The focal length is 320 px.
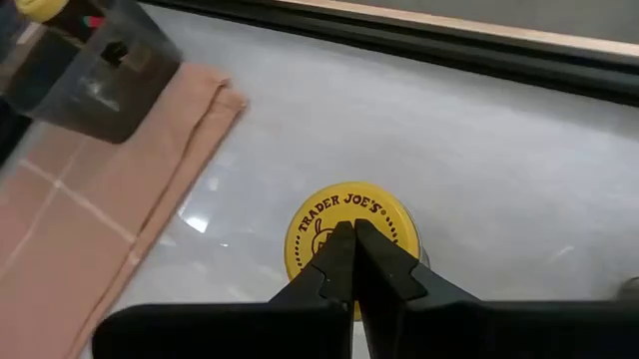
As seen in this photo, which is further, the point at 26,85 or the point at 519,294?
the point at 26,85

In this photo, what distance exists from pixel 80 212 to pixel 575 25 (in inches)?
18.00

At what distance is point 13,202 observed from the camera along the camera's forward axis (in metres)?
0.371

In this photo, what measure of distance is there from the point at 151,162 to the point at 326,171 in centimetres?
18.3

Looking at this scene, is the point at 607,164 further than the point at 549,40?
No

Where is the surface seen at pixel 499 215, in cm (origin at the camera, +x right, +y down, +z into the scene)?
(10.9, 2.1, 20.1)

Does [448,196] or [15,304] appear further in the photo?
[15,304]

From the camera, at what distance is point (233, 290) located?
247mm

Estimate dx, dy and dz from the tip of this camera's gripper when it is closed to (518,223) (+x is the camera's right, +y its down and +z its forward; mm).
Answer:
(107, 7, 87)

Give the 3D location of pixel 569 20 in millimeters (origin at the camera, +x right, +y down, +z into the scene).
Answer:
(172, -114, 226)

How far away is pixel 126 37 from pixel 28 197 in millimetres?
227

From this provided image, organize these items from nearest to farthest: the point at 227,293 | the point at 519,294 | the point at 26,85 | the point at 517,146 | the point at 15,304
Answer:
the point at 519,294 → the point at 517,146 → the point at 227,293 → the point at 26,85 → the point at 15,304

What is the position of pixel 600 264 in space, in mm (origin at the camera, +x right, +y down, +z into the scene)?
(151, 46, 177)

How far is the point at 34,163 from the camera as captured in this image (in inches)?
15.01

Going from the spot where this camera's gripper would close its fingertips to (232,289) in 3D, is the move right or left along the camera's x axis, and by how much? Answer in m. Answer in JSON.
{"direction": "left", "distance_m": 0.082}

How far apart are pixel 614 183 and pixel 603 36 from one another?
0.104m

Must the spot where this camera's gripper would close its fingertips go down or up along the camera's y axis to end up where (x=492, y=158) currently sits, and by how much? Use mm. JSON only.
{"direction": "up", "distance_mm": 34}

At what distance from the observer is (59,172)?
0.359 meters

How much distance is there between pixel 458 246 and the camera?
0.204 meters

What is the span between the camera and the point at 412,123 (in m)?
0.240

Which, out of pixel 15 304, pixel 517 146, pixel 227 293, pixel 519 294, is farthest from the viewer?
pixel 15 304

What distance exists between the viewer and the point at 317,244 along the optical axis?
0.107m

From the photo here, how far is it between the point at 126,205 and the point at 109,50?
0.141 metres

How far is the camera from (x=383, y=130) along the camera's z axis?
246 mm

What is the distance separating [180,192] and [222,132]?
2.62 inches

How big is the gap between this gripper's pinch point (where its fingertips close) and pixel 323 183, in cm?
14.1

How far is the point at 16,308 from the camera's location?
31.6 centimetres
